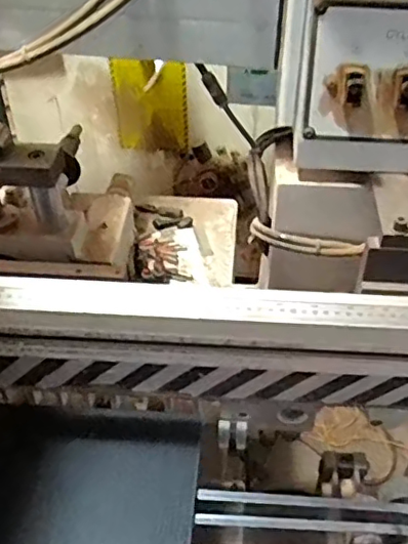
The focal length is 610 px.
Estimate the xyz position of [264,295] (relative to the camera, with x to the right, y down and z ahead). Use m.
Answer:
(0.057, 0.021, 0.552)

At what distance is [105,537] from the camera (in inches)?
23.92

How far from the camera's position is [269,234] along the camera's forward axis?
648 mm

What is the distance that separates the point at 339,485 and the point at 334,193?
0.398 m

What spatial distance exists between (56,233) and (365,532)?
0.544m

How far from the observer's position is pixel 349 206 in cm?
60.8

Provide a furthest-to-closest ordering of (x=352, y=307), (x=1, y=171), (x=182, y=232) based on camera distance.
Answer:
(x=182, y=232) → (x=1, y=171) → (x=352, y=307)

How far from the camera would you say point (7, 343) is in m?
0.593

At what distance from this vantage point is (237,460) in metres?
1.328

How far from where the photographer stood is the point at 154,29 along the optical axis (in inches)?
22.22

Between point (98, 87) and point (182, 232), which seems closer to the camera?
point (182, 232)

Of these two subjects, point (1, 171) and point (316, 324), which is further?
point (1, 171)

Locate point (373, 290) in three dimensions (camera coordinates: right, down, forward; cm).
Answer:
(15.6, 1.7, 54.7)

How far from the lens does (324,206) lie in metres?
0.615

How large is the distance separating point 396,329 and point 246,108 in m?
1.255

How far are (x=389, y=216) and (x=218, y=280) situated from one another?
0.522 metres

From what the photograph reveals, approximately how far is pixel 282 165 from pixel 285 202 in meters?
0.038

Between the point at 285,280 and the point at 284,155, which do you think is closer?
the point at 284,155

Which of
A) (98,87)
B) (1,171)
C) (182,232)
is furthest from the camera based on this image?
(98,87)

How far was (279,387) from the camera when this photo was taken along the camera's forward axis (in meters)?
0.611

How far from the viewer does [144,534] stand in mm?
610

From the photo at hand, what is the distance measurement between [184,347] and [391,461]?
1.294m

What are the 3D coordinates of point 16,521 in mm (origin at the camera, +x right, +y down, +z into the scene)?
(-184, 247, 614)
